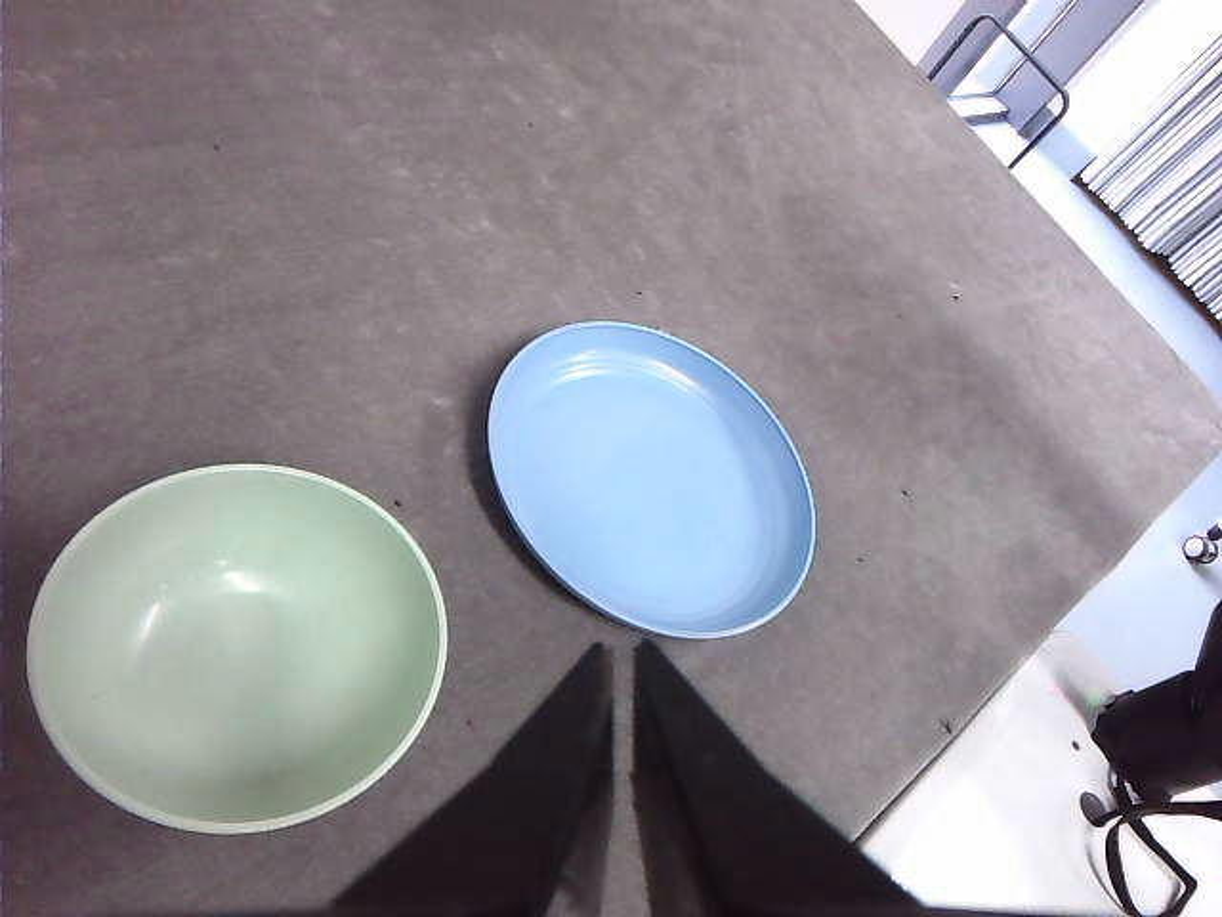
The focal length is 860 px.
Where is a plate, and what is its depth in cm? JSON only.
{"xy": [652, 478], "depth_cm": 49.2}
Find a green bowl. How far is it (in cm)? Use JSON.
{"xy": [235, 658], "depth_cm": 34.9}
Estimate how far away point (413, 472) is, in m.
0.433
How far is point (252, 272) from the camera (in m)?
0.456
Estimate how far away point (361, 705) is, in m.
0.345
